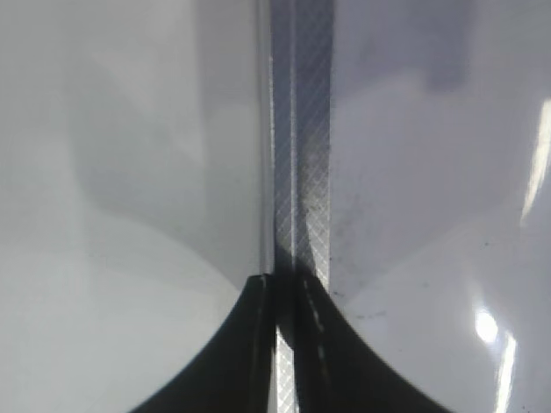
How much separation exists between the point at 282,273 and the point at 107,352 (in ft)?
0.18

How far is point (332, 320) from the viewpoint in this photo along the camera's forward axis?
9.2 cm

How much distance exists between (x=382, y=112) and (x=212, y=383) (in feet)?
0.25

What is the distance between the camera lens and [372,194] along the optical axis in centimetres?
11.8

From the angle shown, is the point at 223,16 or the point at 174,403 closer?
the point at 174,403

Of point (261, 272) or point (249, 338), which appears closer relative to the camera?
point (249, 338)

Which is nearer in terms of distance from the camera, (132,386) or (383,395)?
(383,395)

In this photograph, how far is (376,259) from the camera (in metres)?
0.12

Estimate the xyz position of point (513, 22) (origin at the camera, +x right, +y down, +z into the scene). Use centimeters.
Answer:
(6.1, -4.7, 10.9)

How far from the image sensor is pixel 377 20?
0.10 metres

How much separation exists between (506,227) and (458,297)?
2.5cm

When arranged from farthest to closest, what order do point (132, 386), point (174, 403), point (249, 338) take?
point (132, 386), point (249, 338), point (174, 403)

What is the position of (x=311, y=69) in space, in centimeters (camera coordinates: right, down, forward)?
(0.9, -3.5, 10.9)

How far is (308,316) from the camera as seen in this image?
9.4 centimetres

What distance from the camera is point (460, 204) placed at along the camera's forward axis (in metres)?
0.12

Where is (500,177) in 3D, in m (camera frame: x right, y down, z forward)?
(0.063, -0.008, 0.122)

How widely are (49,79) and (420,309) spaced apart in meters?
0.12

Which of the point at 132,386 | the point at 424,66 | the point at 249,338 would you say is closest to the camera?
the point at 249,338

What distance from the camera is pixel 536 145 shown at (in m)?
0.12

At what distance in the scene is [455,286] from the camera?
0.13 meters

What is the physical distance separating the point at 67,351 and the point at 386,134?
0.11 metres

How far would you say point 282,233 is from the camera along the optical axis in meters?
0.12

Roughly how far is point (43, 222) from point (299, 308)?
69 millimetres
